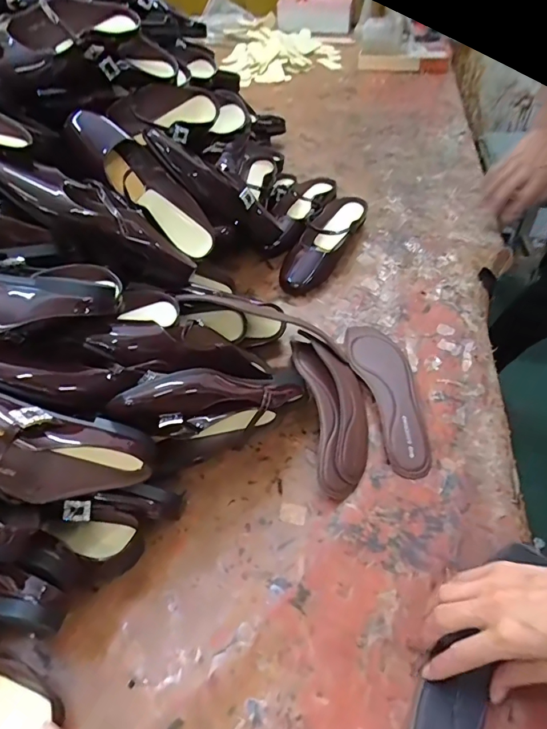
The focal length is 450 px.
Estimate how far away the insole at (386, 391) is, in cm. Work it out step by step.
Opposite edges: (363, 326), (423, 477)
Actual size across the view ≈ 20.5 cm
Size in the image = √((423 − 363)² + (477 − 326)²) = 162 px
Distance from the camera = focal length × actual size ÷ size in the image = 450 × 20.5 ÷ 162 = 56.9 cm
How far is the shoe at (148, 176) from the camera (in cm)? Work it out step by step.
Opposite edges: (69, 117), (213, 245)
Actual size across the view ≈ 25.9 cm
Size in the image = √((213 − 69)² + (245 − 117)²) = 193 px
Distance from the camera = focal length × actual size ÷ size in the image = 450 × 25.9 ÷ 193 = 60.4 cm
